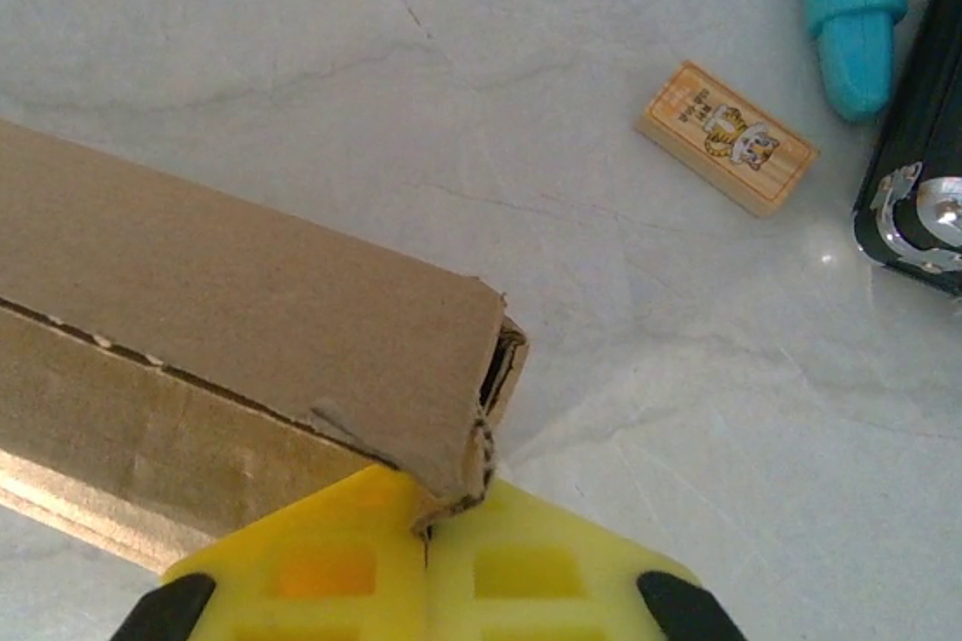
- Would the NumPy slice img[:, img.shape[1] // 2:] include the small printed block near 728,139?
- yes
- Say someone nudges the black case near 917,200 straight away from the middle of the picture. Would it slide left or right?
- right
- Which direction, left or right, would a camera pan that heads away from the small printed block near 728,139?
- left
- If the image were rotated a full 360 degrees, which side would the black case near 917,200 be on, right or left?
- right
